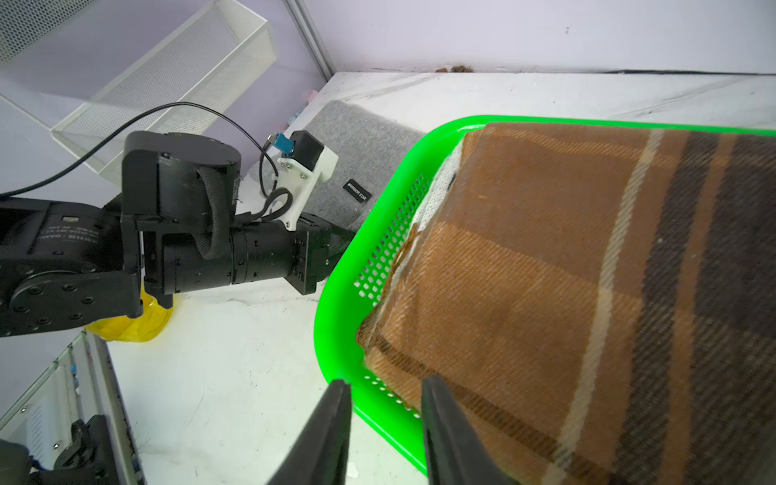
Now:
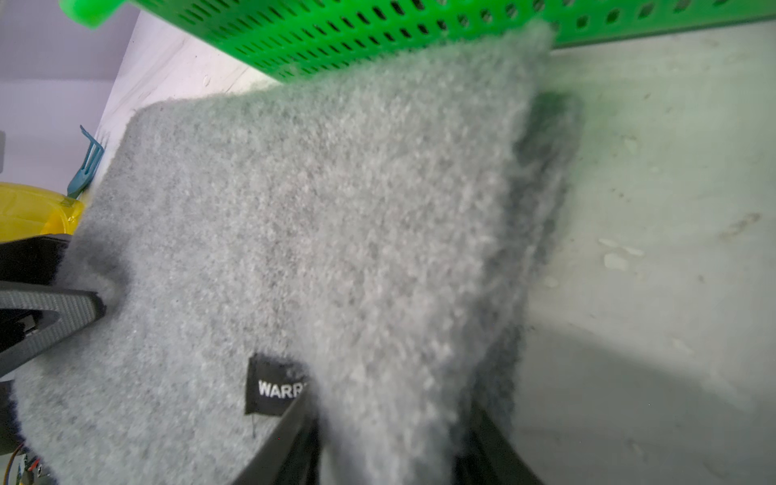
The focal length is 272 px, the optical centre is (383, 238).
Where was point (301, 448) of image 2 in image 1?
on the gripper
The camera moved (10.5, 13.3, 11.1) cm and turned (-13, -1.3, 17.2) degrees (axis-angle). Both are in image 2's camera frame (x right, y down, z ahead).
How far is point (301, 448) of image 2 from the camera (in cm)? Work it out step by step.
Match in image 1: it moves with the camera, so can't triangulate
Estimated depth ~ 6.6 cm
